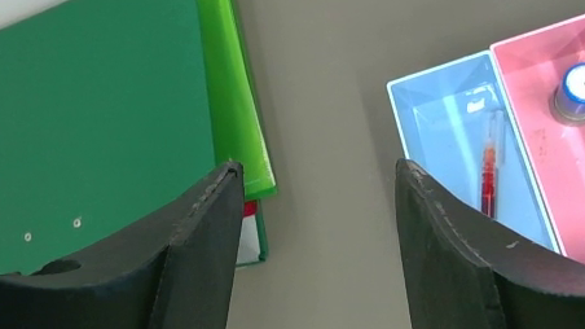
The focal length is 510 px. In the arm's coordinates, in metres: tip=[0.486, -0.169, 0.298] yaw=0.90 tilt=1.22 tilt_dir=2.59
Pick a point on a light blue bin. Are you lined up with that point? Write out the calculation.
Light blue bin: pixel (445, 102)
Spot straight below the gripper: (427, 238)
Gap right in the picture ≈ 0.022 m
Gap up in the picture ≈ 0.104 m
Picture right, in the arm's axes = (cos(yaw), sin(yaw)) = (cos(0.90), sin(0.90)) = (0.622, 0.783)
Picture up, in the arm's axes = (-sin(yaw), cos(yaw)) = (-0.783, 0.622)
Move = gap right * picture right + gap up * picture up = 0.022 * (0.622, 0.783) + 0.104 * (-0.783, 0.622) = (-0.068, 0.082) m
New position = tip + move = (0.486, -0.169) + (-0.068, 0.082) = (0.418, -0.087) m
Length of the move = sqrt((-0.068)^2 + 0.082^2) = 0.107 m
Lined up (within 0.02 m)? 0.107 >= 0.02, so no
